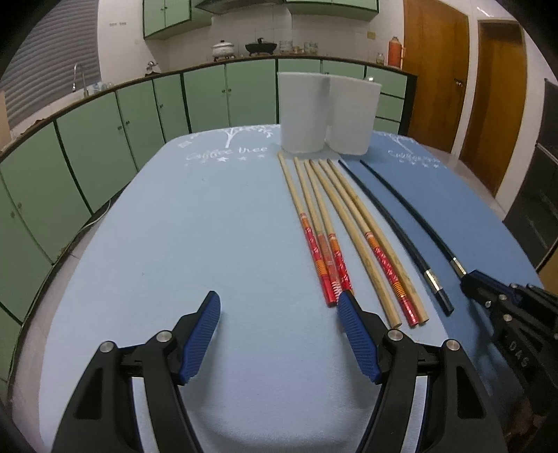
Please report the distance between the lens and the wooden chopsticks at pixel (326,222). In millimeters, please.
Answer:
185mm
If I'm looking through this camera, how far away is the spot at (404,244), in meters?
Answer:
0.169m
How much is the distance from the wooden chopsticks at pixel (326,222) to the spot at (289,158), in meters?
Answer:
0.146m
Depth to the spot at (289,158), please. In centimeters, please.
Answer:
28.9cm
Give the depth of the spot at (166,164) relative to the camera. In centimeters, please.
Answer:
29.6cm
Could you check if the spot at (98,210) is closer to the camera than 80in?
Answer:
Yes
